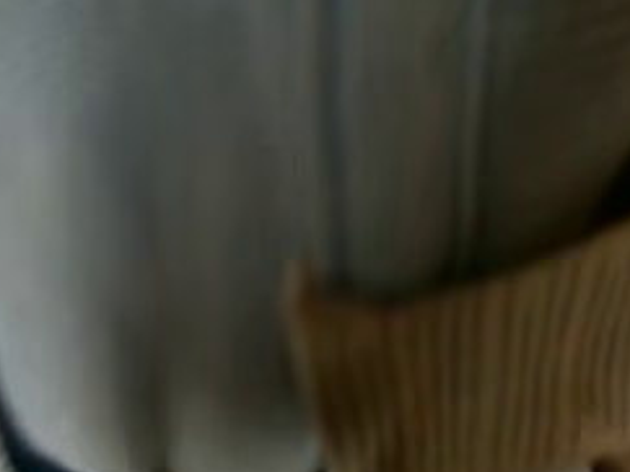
Under 6 in from the camera, the spot at column 480, row 133?
=> yes
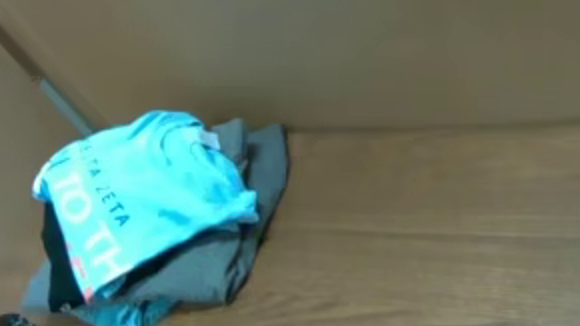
Under 20 in from the camera, the spot at column 267, row 9?
=> no
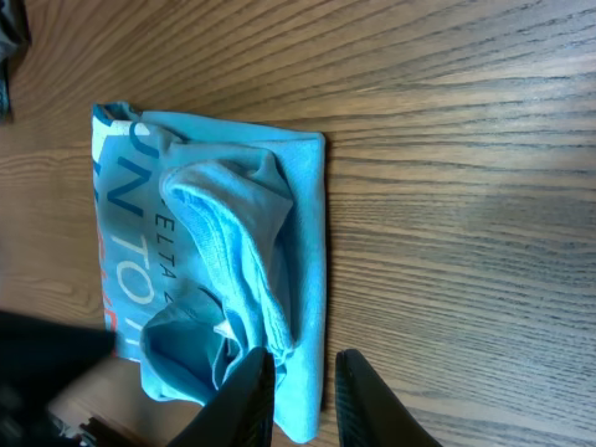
Under 5.5 in from the camera, the spot at column 194, row 122?
=> no
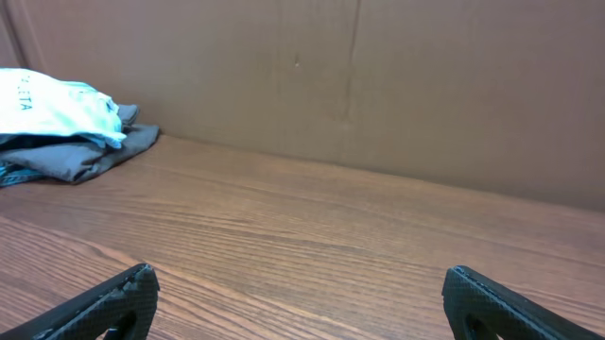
Under 10 in from the camera, the spot at column 502, row 49?
=> no
